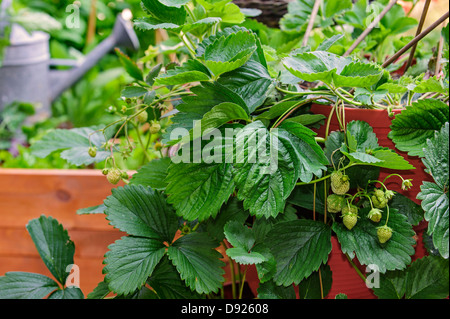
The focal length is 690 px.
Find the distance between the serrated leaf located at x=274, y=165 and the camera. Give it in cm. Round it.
Roughly 63 cm.
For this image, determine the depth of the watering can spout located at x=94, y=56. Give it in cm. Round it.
173 cm, roughly.
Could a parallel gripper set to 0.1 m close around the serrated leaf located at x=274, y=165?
Yep.
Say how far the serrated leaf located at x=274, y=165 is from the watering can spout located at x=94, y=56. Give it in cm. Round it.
About 119 cm.
